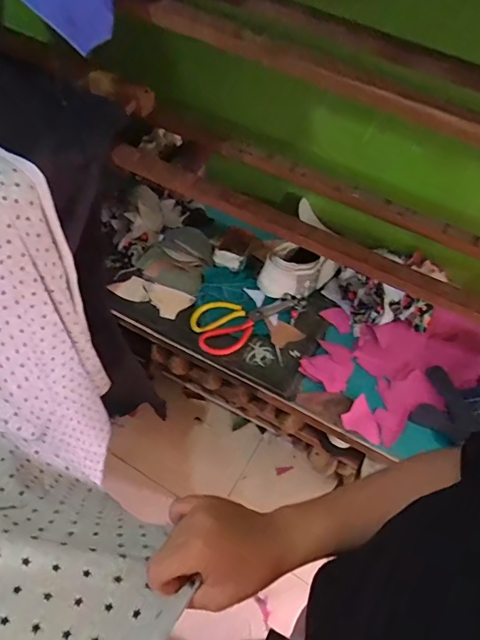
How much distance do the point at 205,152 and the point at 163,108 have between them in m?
0.13

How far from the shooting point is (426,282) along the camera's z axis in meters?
0.67

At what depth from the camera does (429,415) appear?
813 millimetres

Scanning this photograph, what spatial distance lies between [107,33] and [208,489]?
1.10 metres

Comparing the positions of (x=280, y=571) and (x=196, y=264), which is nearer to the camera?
(x=280, y=571)

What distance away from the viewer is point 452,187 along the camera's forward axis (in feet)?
3.03

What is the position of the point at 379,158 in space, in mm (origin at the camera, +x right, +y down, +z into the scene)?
(318, -369, 1024)

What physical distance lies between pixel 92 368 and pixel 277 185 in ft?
1.90

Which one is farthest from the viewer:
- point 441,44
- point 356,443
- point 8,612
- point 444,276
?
point 444,276

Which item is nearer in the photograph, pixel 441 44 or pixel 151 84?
pixel 441 44

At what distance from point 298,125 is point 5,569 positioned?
1.04m

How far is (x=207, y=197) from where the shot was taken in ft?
2.38

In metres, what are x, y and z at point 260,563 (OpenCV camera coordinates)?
(0.016, 0.194, 0.357)

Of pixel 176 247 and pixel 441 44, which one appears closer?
pixel 441 44

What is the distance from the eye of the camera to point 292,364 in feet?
2.68

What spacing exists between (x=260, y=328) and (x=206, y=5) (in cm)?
54.8

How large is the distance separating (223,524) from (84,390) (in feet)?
1.98

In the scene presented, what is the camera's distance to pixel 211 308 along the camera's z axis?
0.86m

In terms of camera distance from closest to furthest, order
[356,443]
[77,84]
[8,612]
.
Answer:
[8,612] < [356,443] < [77,84]

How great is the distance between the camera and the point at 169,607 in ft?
1.10

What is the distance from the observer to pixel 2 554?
0.35 meters

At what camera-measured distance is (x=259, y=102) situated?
3.585 ft

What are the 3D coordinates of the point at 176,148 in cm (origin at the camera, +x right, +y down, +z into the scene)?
(-15.2, -41.2, 107.8)
